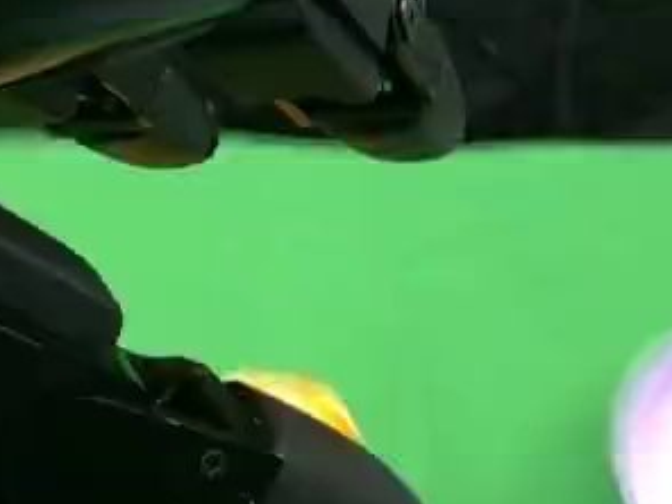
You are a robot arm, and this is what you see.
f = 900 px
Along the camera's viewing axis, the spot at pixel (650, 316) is 37.8 cm out.
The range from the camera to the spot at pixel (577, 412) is 32.3 cm.
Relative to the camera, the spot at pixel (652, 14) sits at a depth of 83.6 cm.
